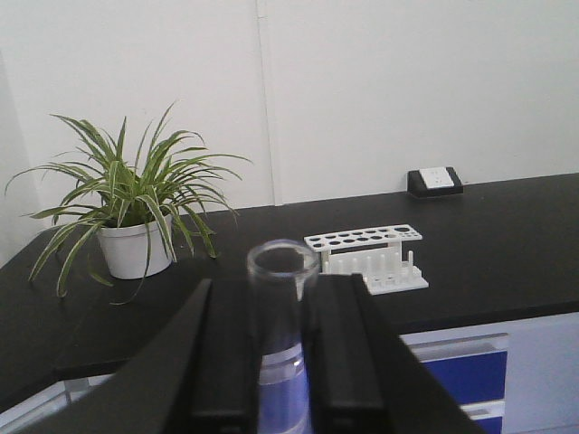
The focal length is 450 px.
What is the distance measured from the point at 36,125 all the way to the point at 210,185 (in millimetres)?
524

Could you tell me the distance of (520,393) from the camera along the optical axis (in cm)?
86.1

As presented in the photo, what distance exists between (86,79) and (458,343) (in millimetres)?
1157

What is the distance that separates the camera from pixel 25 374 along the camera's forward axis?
0.697m

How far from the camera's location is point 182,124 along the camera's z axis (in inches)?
52.70

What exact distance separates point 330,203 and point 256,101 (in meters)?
0.390

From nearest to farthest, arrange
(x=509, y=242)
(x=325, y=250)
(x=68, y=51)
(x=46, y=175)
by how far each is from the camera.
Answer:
(x=325, y=250) < (x=509, y=242) < (x=68, y=51) < (x=46, y=175)

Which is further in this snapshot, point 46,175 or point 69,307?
point 46,175

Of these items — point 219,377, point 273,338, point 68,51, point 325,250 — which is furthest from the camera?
point 68,51

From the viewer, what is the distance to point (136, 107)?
131.3cm

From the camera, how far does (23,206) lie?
49.32 inches

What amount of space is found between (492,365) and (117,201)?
80.3 centimetres

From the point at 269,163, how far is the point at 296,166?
0.087m

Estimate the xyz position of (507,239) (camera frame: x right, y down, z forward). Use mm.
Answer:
(529, 96, 1045)

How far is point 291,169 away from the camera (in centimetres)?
141.6

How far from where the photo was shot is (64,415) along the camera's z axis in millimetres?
65

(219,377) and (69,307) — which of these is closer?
(219,377)

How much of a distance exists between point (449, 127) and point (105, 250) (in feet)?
3.551

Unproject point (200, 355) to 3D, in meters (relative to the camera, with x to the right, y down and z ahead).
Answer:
(-0.015, 0.030, 0.085)

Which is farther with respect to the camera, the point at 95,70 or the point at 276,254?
the point at 95,70

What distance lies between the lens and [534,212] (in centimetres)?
119.7

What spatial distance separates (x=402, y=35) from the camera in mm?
1340

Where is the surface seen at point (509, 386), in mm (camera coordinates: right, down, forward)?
(435, 357, 852)
